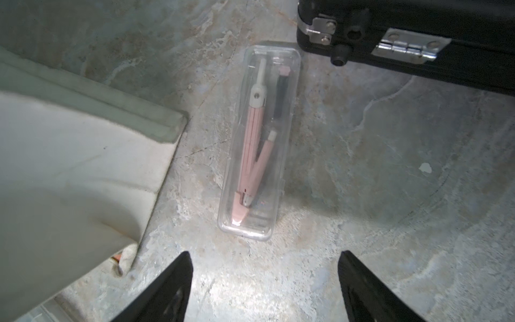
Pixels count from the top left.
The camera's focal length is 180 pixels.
Tell me which way, left or right, the TCP should go for the black case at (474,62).
right
Distance the end effector must still advance to draw level with the black case (cm)? Digits only.
6
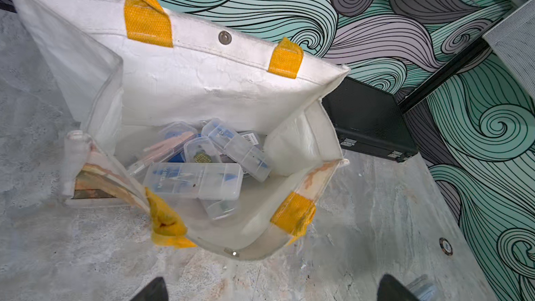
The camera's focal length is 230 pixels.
Tell me which way, left or right, the TCP should go for the canvas bag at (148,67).
left
Distance the end effector must still advance to draw level with the canvas bag (cm)? Digits only.
18
